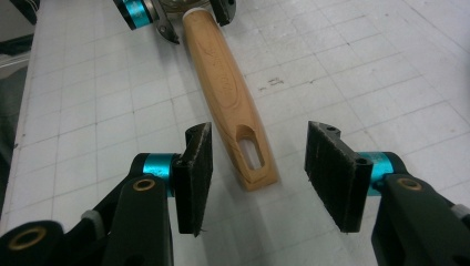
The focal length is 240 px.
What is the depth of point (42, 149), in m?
0.14
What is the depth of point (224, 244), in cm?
10.6
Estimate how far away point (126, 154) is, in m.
0.13
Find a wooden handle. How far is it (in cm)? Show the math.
Location: (228, 100)
Edge pixels: (208, 106), (247, 90)
Size in pixels = √((247 − 208)² + (106 − 90)²) = 42 px
True size ≈ 2.2 cm
Distance from the camera = focal length × true size ÷ size in pixels = 240 × 2.2 ÷ 42 = 12.6 cm
